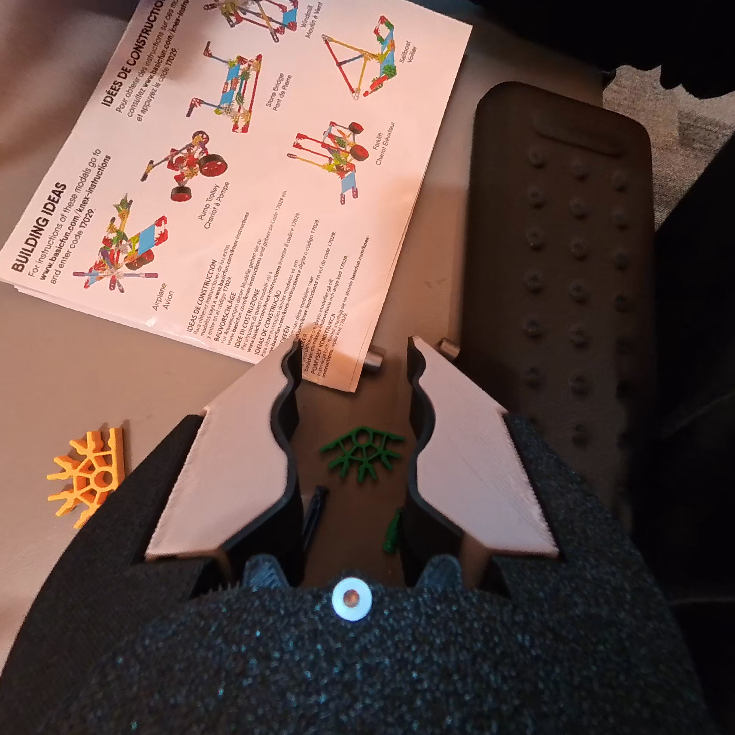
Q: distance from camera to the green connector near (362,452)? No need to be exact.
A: 0.15 metres.
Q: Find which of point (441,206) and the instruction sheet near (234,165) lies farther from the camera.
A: Point (441,206).
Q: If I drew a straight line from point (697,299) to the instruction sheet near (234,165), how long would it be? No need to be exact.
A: 0.22 metres.
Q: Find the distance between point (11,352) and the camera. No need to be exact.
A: 0.13 metres.
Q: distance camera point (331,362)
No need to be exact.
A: 0.16 metres.
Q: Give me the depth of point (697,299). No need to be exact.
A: 0.17 metres.
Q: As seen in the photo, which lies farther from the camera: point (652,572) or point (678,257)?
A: Point (678,257).
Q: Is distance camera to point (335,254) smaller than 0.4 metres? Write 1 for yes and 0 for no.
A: 1
